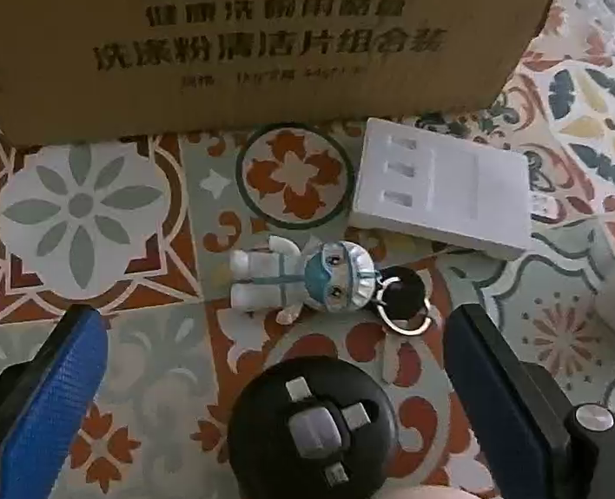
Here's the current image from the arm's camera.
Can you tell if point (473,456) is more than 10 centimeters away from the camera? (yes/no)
Yes.
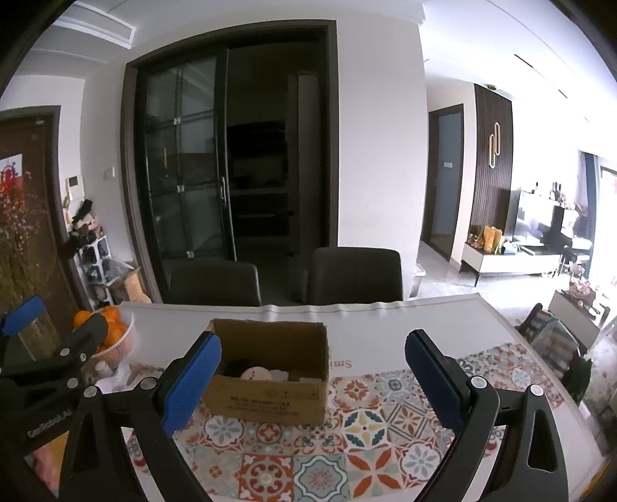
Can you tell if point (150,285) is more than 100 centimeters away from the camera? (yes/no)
Yes.
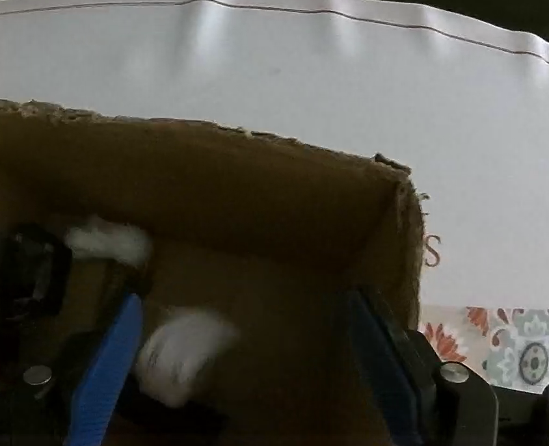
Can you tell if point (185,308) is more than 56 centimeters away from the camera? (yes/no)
No.
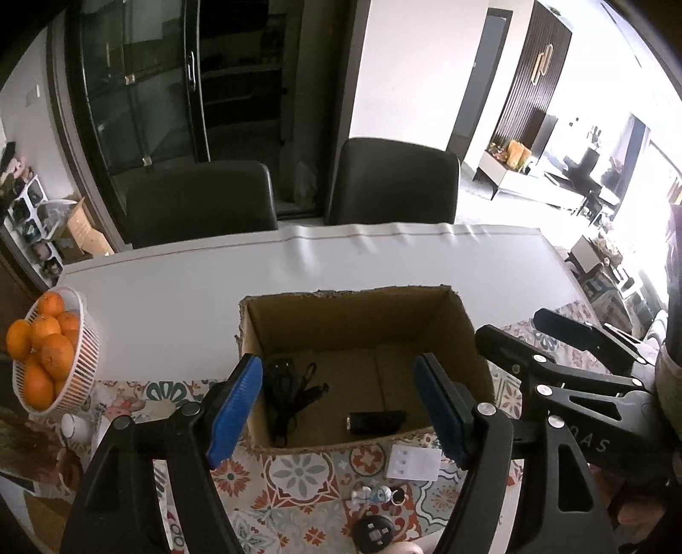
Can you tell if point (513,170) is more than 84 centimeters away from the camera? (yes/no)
Yes.
